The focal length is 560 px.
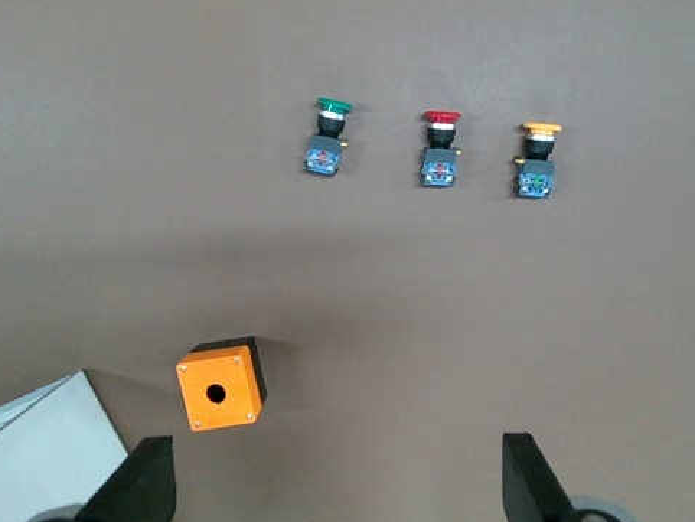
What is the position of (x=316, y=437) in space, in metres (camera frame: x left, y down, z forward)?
(0.037, 0.212, 0.681)

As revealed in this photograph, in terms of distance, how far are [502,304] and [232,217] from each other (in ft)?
1.053

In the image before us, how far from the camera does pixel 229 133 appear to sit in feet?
2.015

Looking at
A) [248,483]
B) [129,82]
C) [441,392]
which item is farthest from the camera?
[248,483]

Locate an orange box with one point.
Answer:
(221, 385)

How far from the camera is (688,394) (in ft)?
2.090

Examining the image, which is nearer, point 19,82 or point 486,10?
point 486,10

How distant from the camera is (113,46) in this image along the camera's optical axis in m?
0.604

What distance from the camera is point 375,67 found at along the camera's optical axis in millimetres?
588

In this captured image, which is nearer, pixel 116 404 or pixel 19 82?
pixel 19 82

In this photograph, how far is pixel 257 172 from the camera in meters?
0.621

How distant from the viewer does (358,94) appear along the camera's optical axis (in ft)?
1.953

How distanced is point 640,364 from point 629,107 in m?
0.293

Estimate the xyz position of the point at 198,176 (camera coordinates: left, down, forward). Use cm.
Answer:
(16.6, -9.4, 62.6)

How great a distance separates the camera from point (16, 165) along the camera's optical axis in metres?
0.638

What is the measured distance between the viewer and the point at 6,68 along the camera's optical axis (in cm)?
61.7

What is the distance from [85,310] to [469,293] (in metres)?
0.446

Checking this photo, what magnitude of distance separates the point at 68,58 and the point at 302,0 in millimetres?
263
